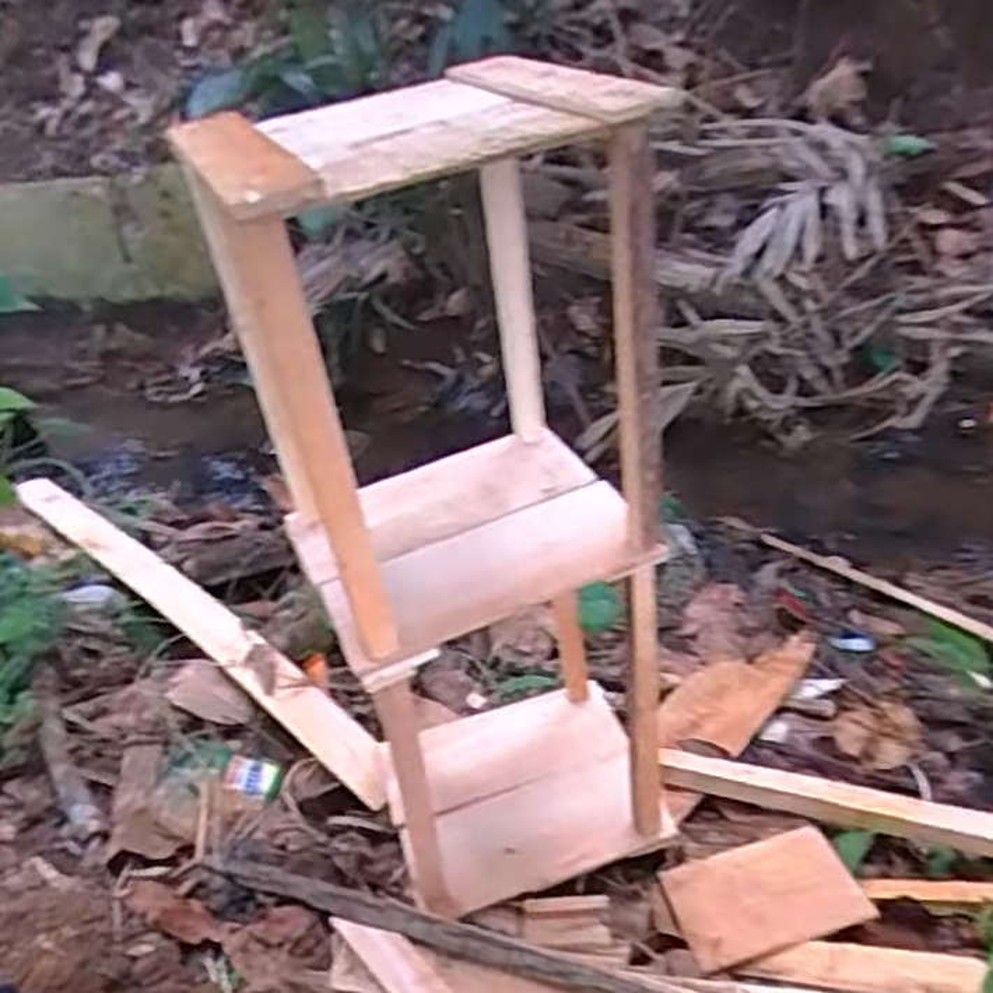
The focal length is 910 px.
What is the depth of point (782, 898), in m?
0.765
